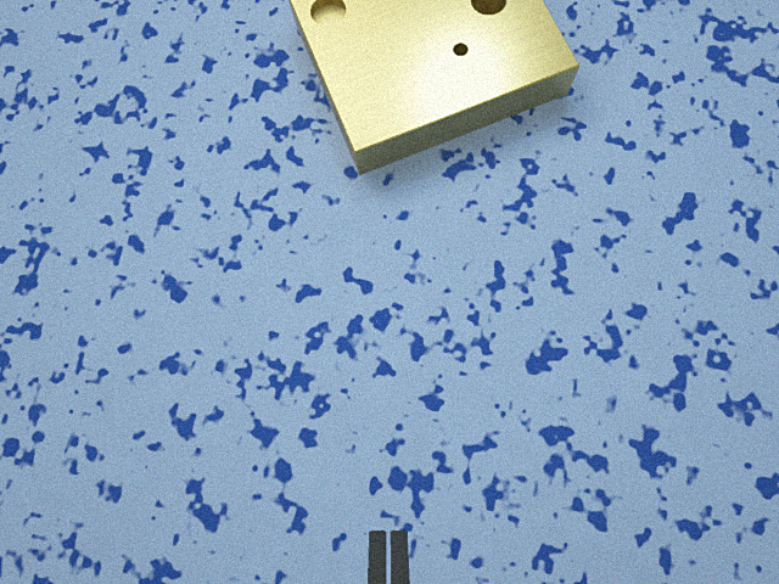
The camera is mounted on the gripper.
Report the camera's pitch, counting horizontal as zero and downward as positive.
76°
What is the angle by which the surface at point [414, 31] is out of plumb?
90°
